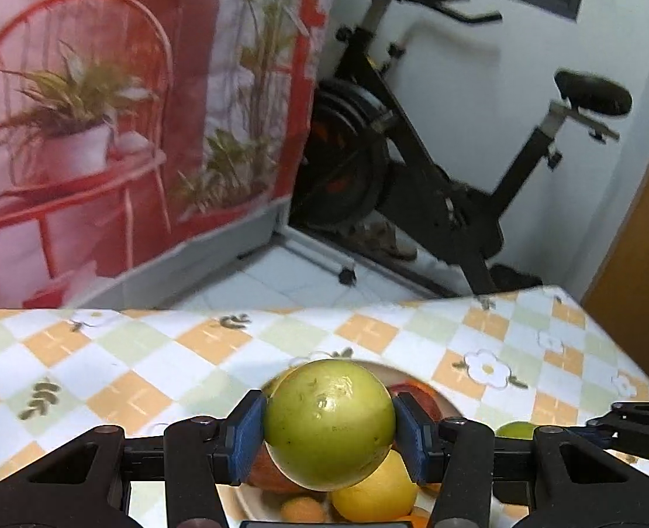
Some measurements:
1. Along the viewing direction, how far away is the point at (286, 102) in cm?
111.1 cm.
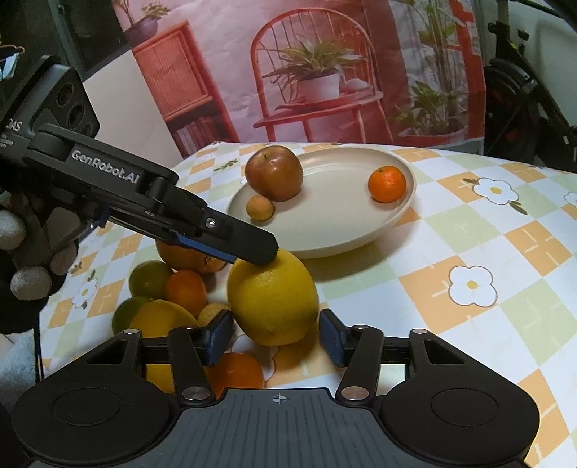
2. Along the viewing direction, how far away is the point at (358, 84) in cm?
74.4 cm.
